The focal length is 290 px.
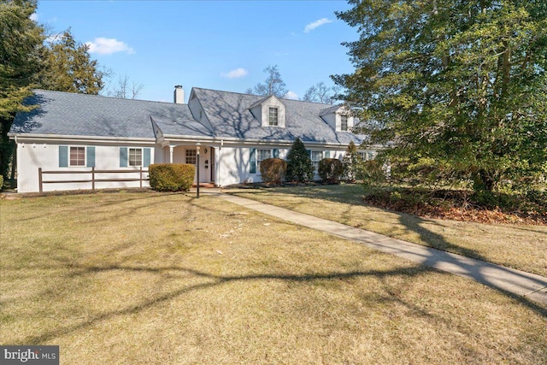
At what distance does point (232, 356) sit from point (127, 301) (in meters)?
1.64

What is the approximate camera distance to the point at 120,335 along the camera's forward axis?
106 inches

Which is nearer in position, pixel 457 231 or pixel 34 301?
pixel 34 301

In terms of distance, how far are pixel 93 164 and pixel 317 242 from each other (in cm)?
1390

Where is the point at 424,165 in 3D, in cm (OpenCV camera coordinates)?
(438, -50, 843)

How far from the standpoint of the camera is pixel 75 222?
7.20m

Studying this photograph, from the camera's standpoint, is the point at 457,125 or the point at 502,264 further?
the point at 457,125

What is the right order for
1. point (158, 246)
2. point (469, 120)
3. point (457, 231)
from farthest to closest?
point (469, 120)
point (457, 231)
point (158, 246)

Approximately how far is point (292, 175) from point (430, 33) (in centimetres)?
1060

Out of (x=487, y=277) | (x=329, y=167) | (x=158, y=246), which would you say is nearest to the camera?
(x=487, y=277)

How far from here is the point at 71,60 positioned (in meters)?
24.8

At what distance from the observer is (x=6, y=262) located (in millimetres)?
4566

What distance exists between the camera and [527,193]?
26.0 feet

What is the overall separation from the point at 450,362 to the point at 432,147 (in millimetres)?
6929

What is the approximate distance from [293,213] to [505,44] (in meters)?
7.28

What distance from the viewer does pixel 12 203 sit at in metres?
10.1

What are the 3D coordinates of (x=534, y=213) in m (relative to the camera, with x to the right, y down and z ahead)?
(7.04, 0.83, 7.83)

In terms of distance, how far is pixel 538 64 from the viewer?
7020 mm

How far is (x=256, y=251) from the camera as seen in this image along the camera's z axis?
4.90 meters

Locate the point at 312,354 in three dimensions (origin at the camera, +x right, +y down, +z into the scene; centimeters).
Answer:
(32, 140, 237)

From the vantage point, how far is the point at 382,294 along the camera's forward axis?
334cm

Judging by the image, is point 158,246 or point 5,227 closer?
point 158,246

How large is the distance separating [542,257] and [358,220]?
11.3 feet
